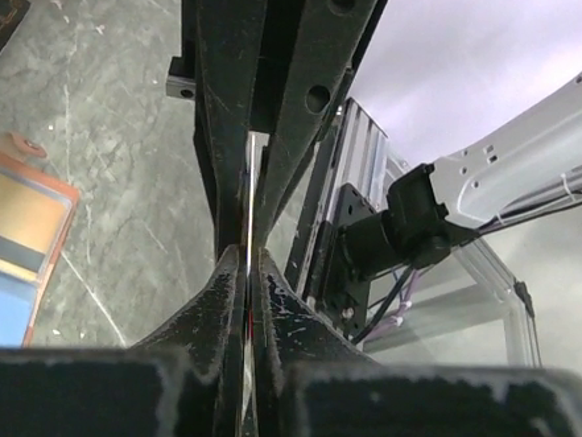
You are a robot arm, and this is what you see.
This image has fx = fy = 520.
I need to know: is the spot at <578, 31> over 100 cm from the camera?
no

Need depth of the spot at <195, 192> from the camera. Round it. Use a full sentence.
The depth of the spot at <195, 192> is 47 cm.

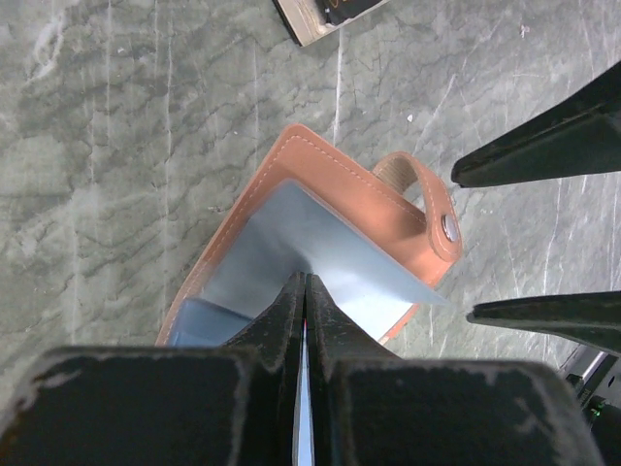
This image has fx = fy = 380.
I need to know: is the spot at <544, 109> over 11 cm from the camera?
yes

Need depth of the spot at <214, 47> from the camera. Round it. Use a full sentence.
The depth of the spot at <214, 47> is 14 cm.

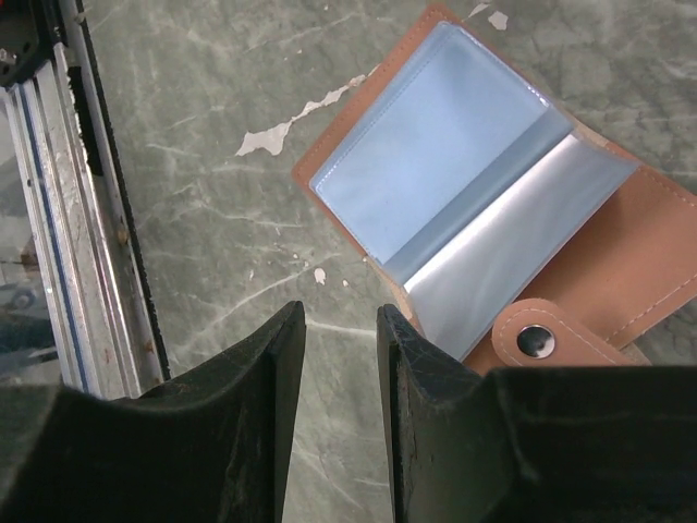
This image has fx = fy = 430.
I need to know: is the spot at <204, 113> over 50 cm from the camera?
no

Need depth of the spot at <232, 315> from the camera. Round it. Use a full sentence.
The depth of the spot at <232, 315> is 25 cm.

